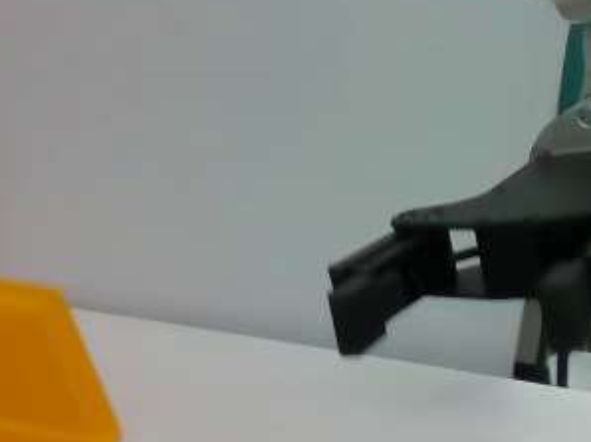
[request] What's the distance to the point at column 112, row 52 from the camera position? In mm, please. A rough figure will do. Format: JSON
[reply] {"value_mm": 828}
[request] Camera-to-point at column 278, row 106 range? In mm, please. A rough figure will do. Format: JSON
[reply] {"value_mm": 823}
[request] What is the depth value of the point at column 38, row 2? In mm, please. A rough figure will do. Format: JSON
[reply] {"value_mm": 826}
[request] Work out how far the point at column 348, row 429 is from the camera's viewpoint. In mm, please. A rough figure will do. Format: JSON
[reply] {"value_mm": 711}
[request] In this picture, how far from the camera is the point at column 288, row 439? In mm, please. A rough figure will do. Format: JSON
[reply] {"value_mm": 691}
[request] How much distance separates the camera from the point at column 189, row 127? In mm, please. A rough figure will do. Format: JSON
[reply] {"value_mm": 835}
